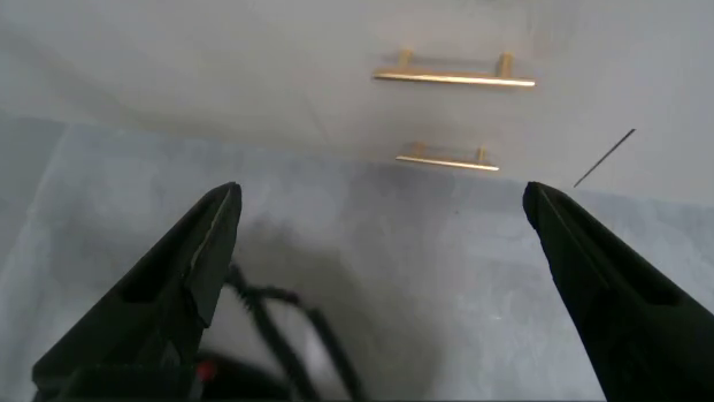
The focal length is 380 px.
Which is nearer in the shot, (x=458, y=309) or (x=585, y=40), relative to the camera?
(x=585, y=40)

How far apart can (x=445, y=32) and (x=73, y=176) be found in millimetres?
1064

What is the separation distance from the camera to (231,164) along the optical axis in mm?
898

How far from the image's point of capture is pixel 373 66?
1.190 ft

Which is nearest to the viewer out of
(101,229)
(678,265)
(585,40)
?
(585,40)

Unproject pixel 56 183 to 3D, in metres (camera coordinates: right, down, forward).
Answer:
(-0.789, -0.045, 0.987)

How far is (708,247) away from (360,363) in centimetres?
63.9

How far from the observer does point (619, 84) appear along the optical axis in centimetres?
31.7

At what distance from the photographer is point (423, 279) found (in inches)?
28.31

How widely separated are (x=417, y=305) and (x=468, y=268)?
0.118m

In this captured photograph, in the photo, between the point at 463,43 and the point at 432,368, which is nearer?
the point at 463,43

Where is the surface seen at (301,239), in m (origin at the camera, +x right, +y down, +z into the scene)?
(-0.115, 0.081, 0.795)

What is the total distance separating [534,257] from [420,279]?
0.691 ft

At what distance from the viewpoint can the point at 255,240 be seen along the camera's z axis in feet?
2.691

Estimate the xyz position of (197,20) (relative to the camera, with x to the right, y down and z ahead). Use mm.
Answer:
(-152, -172, 358)

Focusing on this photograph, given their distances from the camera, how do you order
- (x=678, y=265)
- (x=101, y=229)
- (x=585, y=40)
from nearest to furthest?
(x=585, y=40)
(x=678, y=265)
(x=101, y=229)

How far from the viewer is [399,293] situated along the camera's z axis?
0.722 metres

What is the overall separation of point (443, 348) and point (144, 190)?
0.783 m

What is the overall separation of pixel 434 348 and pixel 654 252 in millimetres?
420

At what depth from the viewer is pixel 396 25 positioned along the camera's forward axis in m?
0.307

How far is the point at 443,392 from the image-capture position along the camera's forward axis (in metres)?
0.678

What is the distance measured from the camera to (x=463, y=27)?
29.4 centimetres
